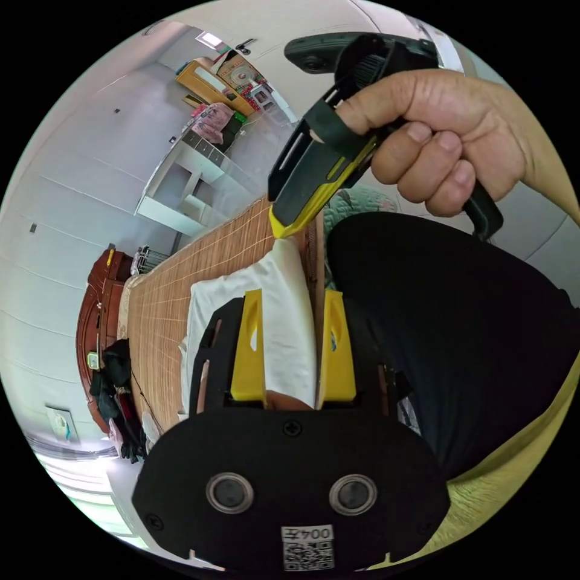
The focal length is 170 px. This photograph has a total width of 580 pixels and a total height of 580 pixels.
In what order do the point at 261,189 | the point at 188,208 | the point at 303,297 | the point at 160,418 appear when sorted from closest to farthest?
1. the point at 303,297
2. the point at 160,418
3. the point at 261,189
4. the point at 188,208

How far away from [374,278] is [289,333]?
15.6 cm

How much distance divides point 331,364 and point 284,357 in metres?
0.21

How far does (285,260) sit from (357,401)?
0.774 ft

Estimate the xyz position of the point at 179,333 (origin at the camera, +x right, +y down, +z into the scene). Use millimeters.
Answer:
(-441, 147, 581)

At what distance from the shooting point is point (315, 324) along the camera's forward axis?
0.857ft

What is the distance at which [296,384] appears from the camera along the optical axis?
0.800 feet

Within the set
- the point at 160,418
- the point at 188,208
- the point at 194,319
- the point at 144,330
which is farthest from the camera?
the point at 188,208

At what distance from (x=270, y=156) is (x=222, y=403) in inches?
98.83

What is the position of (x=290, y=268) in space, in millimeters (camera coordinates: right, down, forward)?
(-1, -43, 268)

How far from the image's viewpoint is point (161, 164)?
133.6 centimetres

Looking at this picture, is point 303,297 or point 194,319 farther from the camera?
point 194,319

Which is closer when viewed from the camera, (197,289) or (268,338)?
(268,338)

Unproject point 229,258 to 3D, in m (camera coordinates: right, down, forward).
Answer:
(-0.170, -0.104, 0.451)

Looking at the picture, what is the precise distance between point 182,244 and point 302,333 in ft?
10.14

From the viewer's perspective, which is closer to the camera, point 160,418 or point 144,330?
point 160,418

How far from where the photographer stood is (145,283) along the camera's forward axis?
111.4 cm

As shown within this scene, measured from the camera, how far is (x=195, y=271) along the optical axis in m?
0.58

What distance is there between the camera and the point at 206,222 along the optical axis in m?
2.16

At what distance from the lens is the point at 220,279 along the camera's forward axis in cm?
41.4

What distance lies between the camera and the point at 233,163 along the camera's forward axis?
7.534 ft

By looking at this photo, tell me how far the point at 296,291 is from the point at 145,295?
4.544 ft

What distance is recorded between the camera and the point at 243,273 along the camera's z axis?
35.9 cm
